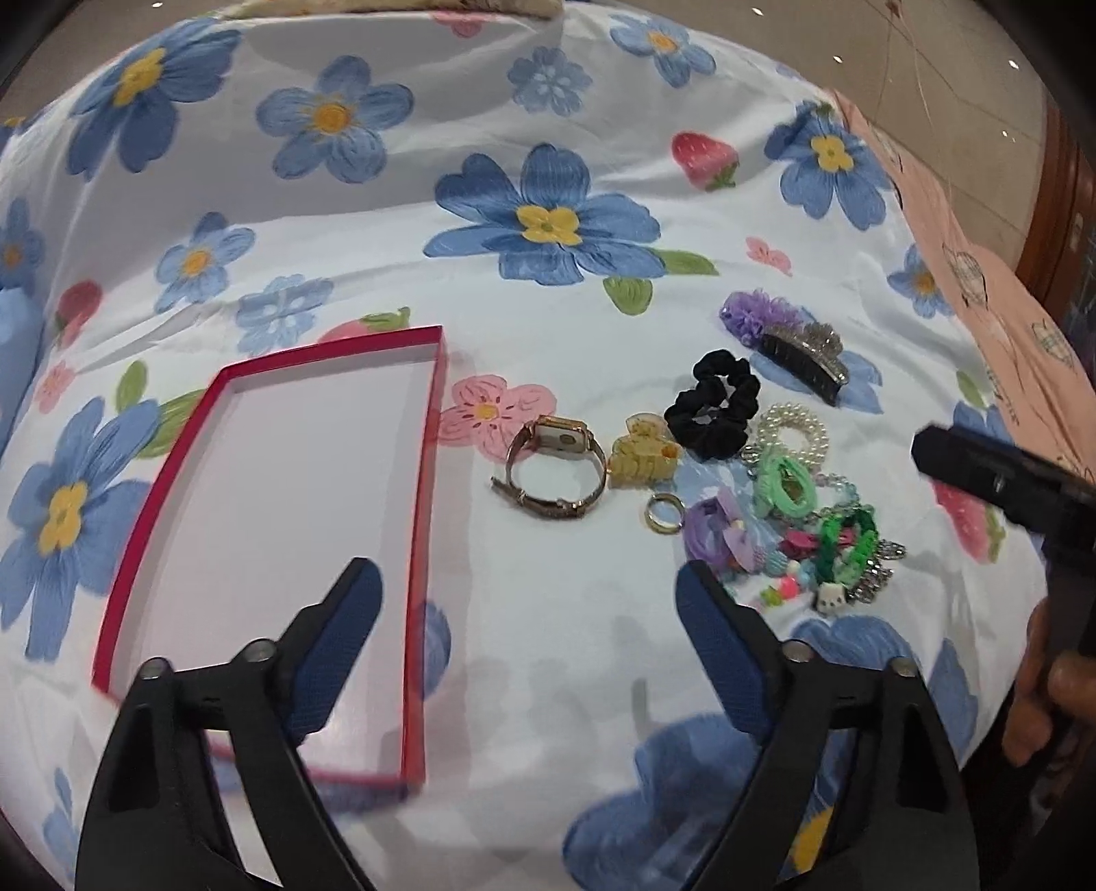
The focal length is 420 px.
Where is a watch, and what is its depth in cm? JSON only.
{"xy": [557, 467], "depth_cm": 24.7}
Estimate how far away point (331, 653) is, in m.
0.079
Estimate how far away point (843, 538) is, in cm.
19.6
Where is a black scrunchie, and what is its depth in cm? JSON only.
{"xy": [716, 405], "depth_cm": 26.2}
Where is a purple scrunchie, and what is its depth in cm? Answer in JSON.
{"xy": [761, 318], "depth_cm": 33.2}
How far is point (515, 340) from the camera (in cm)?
32.1
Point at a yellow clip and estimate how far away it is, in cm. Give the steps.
Location: (644, 455)
Edge pixels: (644, 489), (646, 413)
Size in the image = √((646 - 644)² + (489 - 413)²) = 76 px
True size ≈ 4.4 cm
Distance from the camera = focal length · true size / size in the image = 420 · 4.4 / 76 = 24.3 cm
